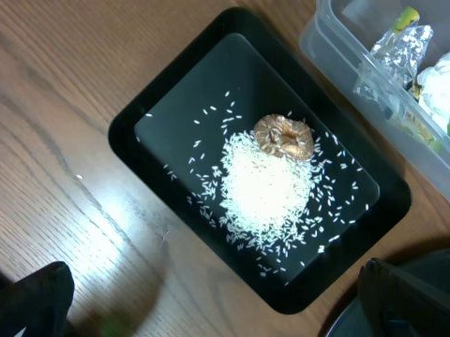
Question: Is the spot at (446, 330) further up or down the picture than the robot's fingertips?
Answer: Down.

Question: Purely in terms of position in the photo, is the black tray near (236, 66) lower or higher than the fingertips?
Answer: Higher.

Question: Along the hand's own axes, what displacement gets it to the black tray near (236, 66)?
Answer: Right: 2.1 centimeters; up: 2.8 centimeters; forward: 26.5 centimeters.

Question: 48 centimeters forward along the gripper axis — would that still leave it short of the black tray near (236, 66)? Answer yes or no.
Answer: No.

